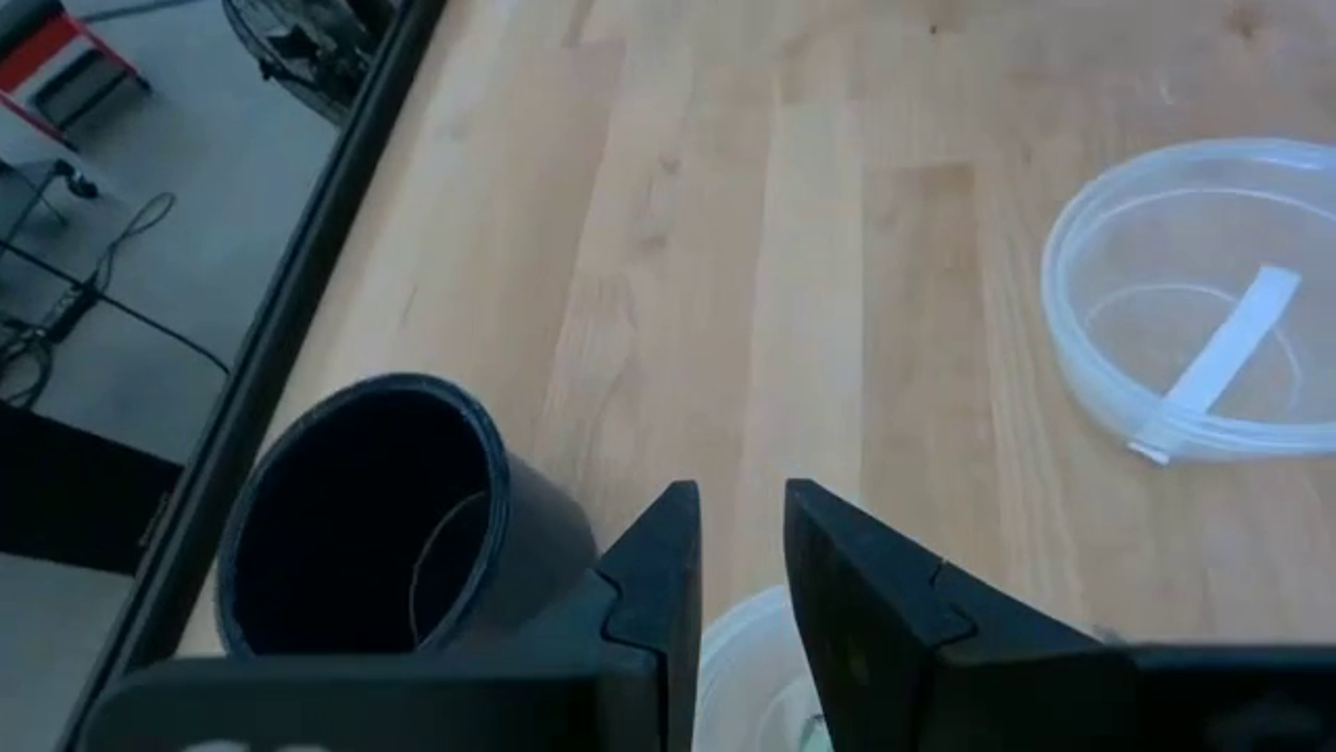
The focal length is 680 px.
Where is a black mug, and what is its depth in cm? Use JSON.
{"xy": [406, 542], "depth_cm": 27.7}
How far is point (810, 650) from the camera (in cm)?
9.1
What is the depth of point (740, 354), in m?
0.30
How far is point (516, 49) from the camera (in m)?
0.46
